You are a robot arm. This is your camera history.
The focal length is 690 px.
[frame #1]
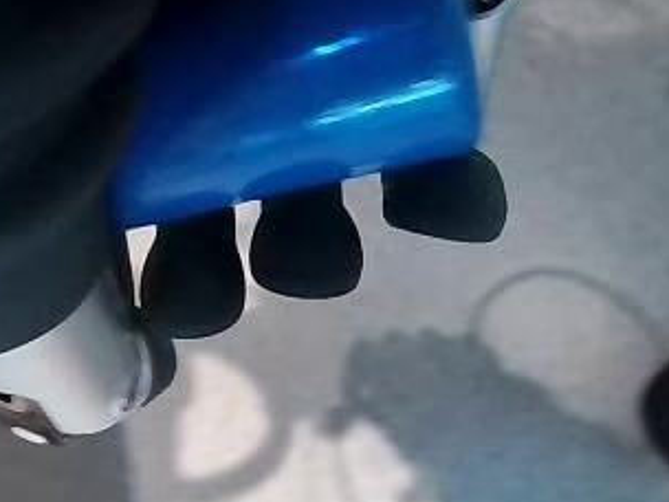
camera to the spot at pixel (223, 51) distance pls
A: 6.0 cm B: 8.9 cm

B

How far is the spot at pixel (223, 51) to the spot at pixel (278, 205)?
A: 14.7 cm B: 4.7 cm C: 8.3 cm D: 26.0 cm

B

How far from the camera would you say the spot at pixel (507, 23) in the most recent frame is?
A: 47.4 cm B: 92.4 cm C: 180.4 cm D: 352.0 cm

A

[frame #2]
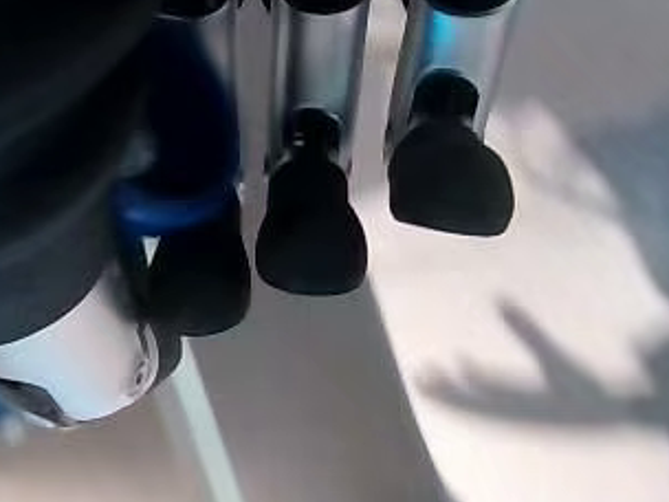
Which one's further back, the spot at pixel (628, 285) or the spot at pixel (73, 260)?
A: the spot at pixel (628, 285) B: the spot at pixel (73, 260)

A

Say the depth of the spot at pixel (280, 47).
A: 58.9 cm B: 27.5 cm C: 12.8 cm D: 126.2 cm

C

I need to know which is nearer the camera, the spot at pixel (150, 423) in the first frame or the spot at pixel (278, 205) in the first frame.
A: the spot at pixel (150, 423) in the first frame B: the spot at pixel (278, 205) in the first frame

B

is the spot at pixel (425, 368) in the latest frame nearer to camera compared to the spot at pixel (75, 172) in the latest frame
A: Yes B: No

B

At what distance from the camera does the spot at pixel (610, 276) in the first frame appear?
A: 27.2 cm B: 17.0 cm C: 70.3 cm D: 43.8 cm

D

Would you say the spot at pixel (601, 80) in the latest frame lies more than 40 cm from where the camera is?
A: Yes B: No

A

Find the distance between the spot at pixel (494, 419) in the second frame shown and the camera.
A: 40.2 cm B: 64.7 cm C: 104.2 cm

B

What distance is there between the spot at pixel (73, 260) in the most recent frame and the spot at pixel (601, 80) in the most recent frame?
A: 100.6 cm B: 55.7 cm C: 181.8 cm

B

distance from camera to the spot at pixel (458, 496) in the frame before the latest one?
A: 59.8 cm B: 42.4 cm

B

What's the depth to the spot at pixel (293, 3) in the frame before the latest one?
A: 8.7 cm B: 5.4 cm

A

